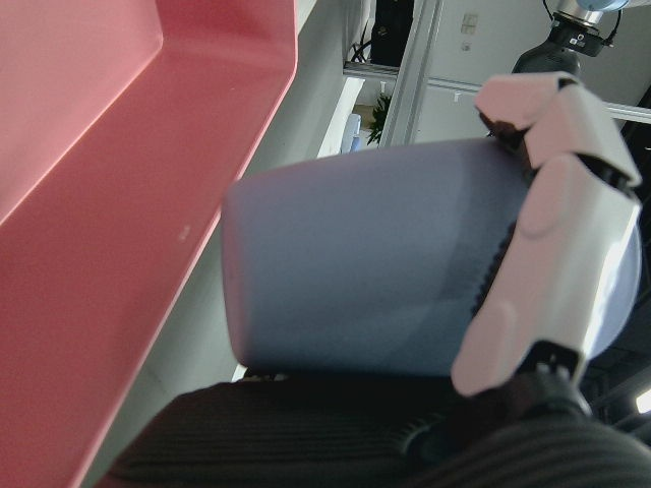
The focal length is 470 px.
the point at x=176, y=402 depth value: 110 mm.
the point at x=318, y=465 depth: 90 mm.
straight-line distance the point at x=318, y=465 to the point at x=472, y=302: 51 mm.
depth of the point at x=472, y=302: 112 mm.
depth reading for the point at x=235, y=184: 145 mm.
